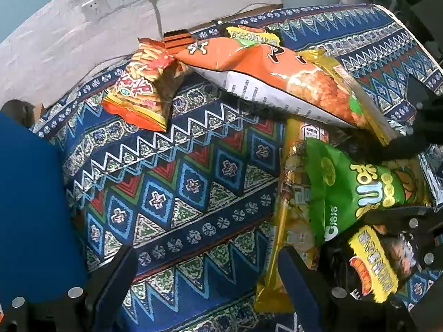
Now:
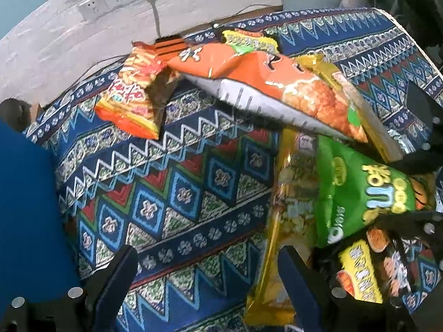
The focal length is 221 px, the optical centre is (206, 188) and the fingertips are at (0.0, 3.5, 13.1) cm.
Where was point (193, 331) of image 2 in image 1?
[203, 321]
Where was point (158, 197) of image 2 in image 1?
[167, 188]
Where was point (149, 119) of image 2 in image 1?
[157, 112]
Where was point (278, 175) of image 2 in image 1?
[285, 164]
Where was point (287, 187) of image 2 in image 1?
[293, 175]
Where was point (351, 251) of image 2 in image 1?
[359, 236]
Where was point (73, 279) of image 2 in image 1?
[81, 273]
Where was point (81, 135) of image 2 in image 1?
[89, 130]
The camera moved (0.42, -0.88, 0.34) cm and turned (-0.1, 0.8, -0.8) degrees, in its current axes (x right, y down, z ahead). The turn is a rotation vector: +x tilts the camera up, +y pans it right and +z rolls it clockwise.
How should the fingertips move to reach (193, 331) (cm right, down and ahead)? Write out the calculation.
Same point in image 1: (203, 321)
Lens distortion: too large to triangulate
Depth ~ 15.1 cm
Right of the camera ~ -1.1 cm
Down from the camera ~ 11.5 cm
From the fingertips = (right, down, depth) - fingertips = (-1.1, 11.5, 15.1) - (0.0, 3.5, 13.1) = (-1.1, 8.0, 2.0) cm
Would closing now pinch that exact spot? no
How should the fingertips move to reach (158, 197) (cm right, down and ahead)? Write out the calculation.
Same point in image 1: (167, 188)
Lens distortion: small
With the camera's turn undone = (167, 188) rotated by (0.1, -0.8, 0.8) degrees = (164, 187)
Disparity in y = 187 - 197 = -10 px
Pixels from centre = 187 - 188 = -1 px
Depth = (focal length * move down - pixels from centre * move ahead) / disparity = (221 * (-0.88) - (-1) * 0.34) / (-10) = (-194.48 - (-0.34)) / (-10) = -194.14 / (-10) = 19.4 cm
Right of the camera = (x - centre x) * depth / focal length = (158 - 206) * 19.4 / 221 = -4.2 cm
Down from the camera = (y - centre y) * depth / focal length = (197 - 188) * 19.4 / 221 = 0.8 cm
From the fingertips = (right, down, depth) - fingertips = (-4.2, 0.8, 19.4) - (0.0, 3.5, 13.1) = (-4.2, -2.7, 6.3) cm
Would closing now pinch that exact spot? no
